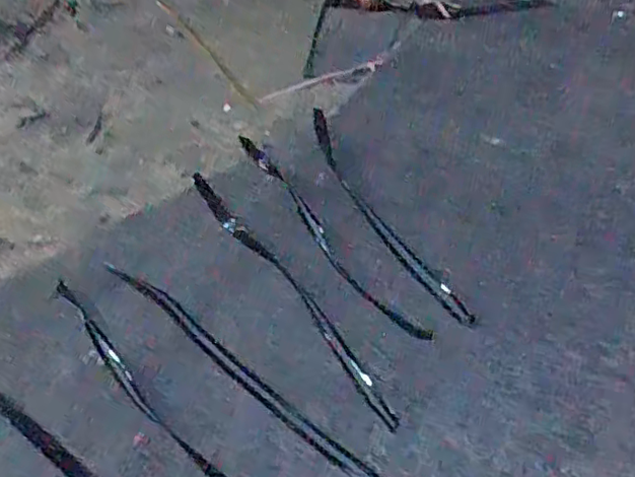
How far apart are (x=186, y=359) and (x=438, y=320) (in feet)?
0.94

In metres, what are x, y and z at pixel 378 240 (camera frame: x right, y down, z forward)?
(0.077, 0.002, 0.771)

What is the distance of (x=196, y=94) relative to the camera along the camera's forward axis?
3.430 ft

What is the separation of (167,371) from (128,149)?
1.486 feet

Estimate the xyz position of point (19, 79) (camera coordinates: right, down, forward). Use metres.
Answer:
(-0.571, -0.304, 1.177)

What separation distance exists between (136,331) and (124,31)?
28.66 inches

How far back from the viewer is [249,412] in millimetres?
633

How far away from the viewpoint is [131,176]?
3.095ft

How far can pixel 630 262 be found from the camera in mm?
696

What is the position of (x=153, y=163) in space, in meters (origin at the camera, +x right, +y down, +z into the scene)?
(-0.255, -0.116, 0.954)

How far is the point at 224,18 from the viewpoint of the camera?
1.33 metres

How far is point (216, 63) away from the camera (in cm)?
110.9

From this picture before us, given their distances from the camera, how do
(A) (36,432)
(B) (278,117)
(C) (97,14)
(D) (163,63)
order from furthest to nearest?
(C) (97,14) > (D) (163,63) > (B) (278,117) > (A) (36,432)

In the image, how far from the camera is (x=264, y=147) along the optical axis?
92.6 cm

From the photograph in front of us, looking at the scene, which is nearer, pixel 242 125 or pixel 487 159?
pixel 487 159

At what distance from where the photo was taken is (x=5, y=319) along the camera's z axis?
0.77 m

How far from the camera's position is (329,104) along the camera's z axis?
1000mm

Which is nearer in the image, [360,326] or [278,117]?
[360,326]

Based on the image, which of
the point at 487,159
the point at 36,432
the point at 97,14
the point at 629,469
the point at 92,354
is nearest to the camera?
the point at 629,469

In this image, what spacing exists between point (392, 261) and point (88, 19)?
2.975ft

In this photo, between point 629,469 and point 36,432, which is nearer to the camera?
point 629,469

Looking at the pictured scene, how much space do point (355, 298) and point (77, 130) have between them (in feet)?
2.03

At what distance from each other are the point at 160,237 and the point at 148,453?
31.3cm
